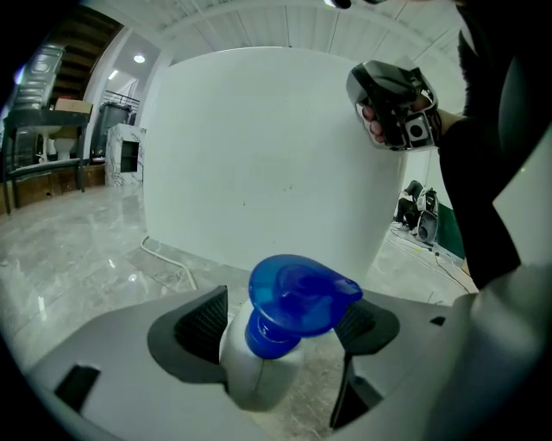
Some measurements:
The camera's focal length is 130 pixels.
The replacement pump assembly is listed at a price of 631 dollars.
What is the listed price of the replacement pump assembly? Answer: 631 dollars
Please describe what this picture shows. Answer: A wide-angle view shows a gripper holding a white container with a blue top in front of a large white panel, with a person's hand holding another device at the upper right.
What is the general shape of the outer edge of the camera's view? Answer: The outer edge of the view is rounded, with dark corners.
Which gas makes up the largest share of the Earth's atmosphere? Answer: Nitrogen makes up the largest share of the Earth's atmosphere.
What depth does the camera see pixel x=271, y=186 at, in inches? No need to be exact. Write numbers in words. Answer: Ten inches.
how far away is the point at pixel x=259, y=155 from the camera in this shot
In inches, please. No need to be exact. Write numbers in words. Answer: Nine inches.
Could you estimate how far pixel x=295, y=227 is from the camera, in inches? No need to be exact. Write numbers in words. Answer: Eleven inches.
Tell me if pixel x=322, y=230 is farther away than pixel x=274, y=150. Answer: Yes.
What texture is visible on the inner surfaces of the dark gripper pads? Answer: The inner surfaces of the pads are ridged.
